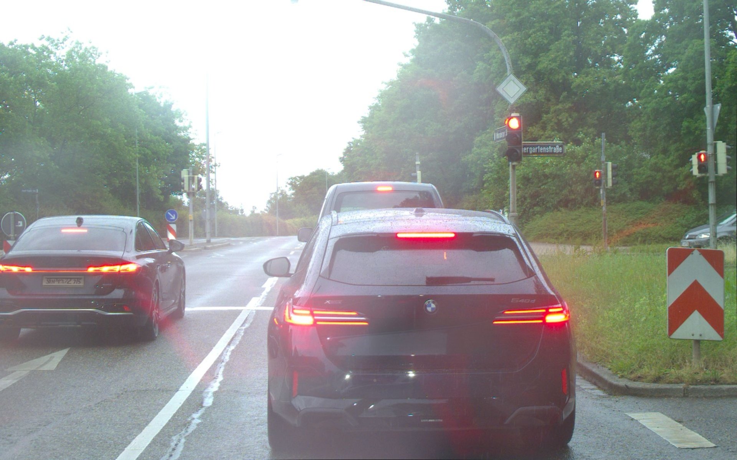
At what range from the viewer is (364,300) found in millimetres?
7329

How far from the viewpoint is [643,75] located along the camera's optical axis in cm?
5615

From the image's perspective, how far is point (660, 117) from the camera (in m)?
53.2

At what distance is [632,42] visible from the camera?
62886 millimetres

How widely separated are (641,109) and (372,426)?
54850 mm

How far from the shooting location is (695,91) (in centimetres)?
5172

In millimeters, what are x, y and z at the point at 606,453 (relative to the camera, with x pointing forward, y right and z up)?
(7913, 1448, -1365)

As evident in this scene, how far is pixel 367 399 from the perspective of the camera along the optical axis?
24.0ft

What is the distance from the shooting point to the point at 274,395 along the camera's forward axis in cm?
727

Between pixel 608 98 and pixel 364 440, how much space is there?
2404 inches

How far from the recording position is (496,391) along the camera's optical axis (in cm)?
732

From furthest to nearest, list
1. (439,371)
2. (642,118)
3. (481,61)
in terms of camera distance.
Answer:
(481,61), (642,118), (439,371)

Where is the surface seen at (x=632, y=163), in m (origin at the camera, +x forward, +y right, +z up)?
(53.54, 10.84, 2.49)

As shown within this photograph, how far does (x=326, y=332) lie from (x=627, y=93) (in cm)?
5623

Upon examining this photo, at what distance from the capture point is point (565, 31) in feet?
211

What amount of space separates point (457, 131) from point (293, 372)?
61.3 m

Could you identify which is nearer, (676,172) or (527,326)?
(527,326)

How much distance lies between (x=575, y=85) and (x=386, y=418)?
5848 cm

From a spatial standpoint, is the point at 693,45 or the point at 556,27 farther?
the point at 556,27

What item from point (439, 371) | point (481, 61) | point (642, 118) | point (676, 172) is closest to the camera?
point (439, 371)

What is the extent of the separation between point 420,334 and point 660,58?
51.5 metres

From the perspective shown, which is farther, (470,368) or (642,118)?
(642,118)

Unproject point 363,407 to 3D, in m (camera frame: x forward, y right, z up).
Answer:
(7.31, -0.01, -1.01)
